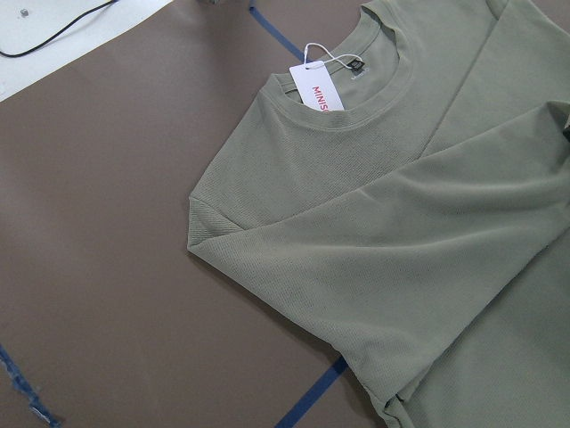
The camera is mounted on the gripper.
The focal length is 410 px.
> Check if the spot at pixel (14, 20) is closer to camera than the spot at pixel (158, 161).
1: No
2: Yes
1
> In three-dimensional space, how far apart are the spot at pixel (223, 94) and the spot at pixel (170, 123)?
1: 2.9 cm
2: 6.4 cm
2
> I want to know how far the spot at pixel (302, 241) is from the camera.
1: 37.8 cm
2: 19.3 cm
1
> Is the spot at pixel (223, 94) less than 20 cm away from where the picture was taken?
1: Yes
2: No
2
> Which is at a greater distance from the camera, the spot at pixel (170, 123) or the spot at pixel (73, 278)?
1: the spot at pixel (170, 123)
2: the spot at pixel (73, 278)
1
